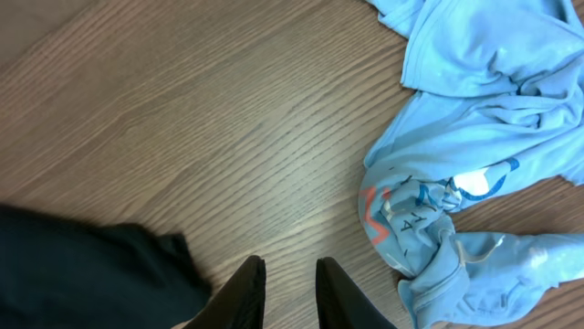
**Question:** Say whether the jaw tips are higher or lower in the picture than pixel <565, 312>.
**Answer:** In the picture, the jaw tips appear higher than pixel <565, 312>.

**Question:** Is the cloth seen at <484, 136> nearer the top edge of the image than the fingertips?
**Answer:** Yes.

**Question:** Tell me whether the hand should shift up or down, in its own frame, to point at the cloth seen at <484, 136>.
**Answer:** It's down.

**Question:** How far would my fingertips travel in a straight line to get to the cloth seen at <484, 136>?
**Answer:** Something like 274 millimeters.

